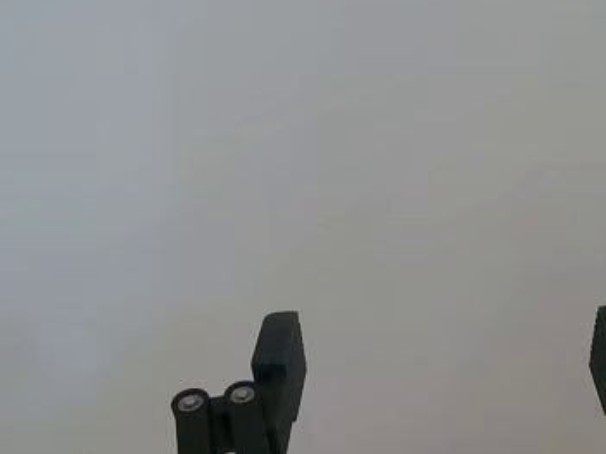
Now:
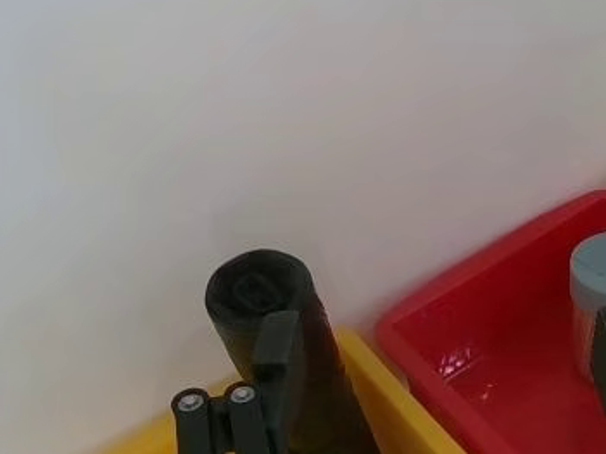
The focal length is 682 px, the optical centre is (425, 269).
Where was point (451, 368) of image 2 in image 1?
out of view
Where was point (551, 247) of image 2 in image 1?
out of view
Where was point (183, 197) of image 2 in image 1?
out of view
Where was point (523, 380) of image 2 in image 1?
out of view
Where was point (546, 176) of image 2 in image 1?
out of view
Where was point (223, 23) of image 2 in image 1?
out of view
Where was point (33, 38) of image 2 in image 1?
out of view
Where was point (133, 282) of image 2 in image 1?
out of view
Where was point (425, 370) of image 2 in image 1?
out of view
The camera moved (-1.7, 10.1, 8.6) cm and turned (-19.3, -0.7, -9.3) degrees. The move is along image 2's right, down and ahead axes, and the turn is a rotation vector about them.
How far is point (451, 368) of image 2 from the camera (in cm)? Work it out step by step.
Same point in image 1: out of view, so can't triangulate
Estimated depth: about 41.2 cm
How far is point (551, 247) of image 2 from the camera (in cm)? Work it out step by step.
Same point in image 1: out of view, so can't triangulate
Estimated depth: about 42.0 cm
